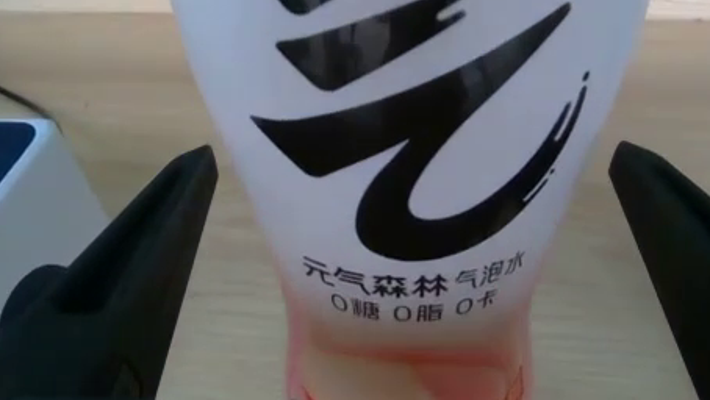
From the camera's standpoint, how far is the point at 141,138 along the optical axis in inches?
11.79

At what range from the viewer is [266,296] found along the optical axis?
200 millimetres

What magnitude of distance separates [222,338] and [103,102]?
0.712ft

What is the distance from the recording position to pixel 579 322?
0.591 feet

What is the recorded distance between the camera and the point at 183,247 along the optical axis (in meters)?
0.098

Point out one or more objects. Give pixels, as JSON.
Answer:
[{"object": "bottle", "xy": [405, 119]}]

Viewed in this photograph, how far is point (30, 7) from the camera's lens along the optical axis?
482mm

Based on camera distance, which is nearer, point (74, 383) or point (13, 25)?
point (74, 383)

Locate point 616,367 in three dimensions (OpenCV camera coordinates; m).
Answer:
(0.086, 0.055, 0.166)

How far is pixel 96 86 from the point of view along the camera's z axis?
35.2 cm

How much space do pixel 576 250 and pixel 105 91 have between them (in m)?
0.307

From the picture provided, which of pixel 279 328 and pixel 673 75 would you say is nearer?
pixel 279 328

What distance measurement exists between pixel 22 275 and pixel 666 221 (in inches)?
7.05

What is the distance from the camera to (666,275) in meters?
0.094

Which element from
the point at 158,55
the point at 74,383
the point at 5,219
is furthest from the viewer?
the point at 158,55

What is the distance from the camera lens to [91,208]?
0.201 meters

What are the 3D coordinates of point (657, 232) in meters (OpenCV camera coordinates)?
(0.059, 0.006, 0.097)

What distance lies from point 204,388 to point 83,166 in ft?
0.542
